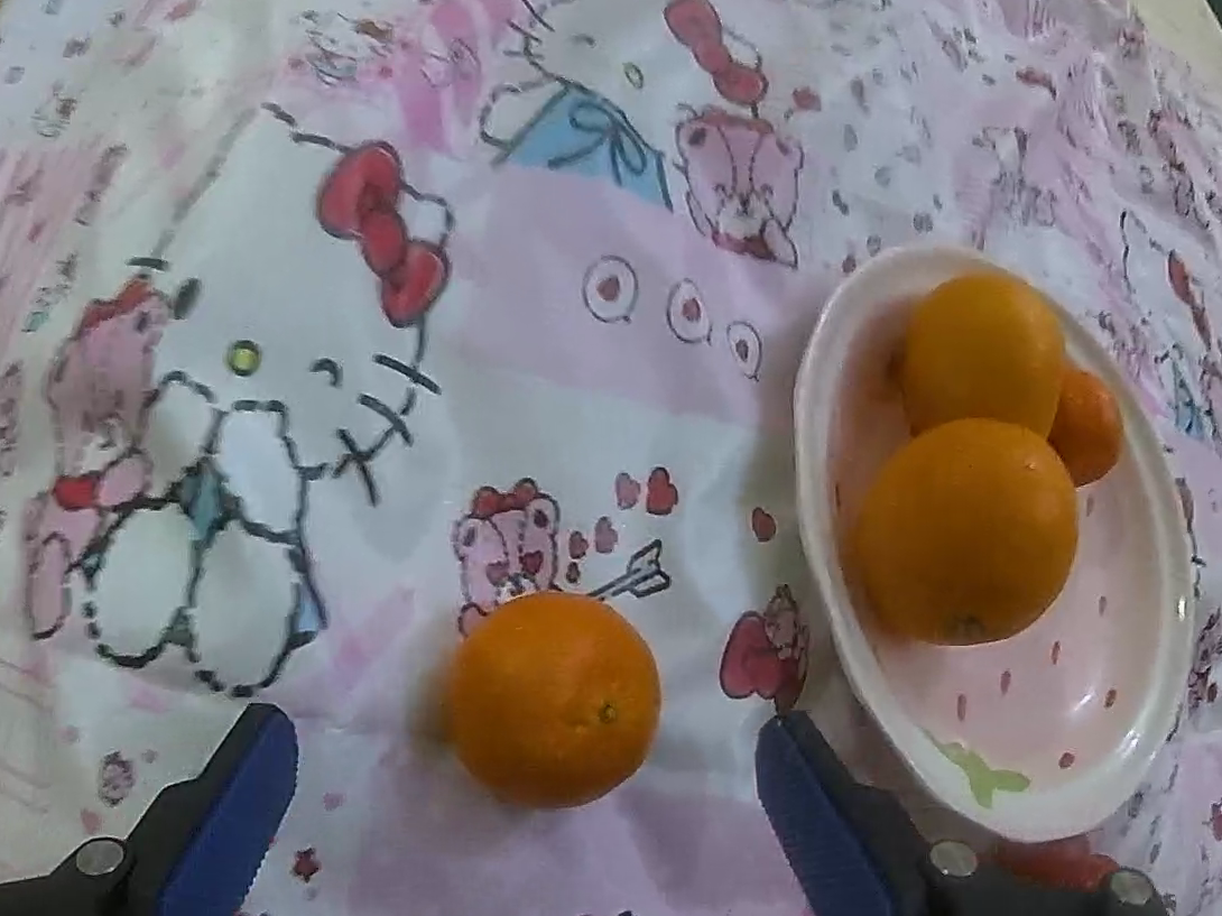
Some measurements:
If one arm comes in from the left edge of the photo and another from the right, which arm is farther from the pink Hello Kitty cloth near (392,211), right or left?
right
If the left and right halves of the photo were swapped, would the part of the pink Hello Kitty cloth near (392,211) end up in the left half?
no
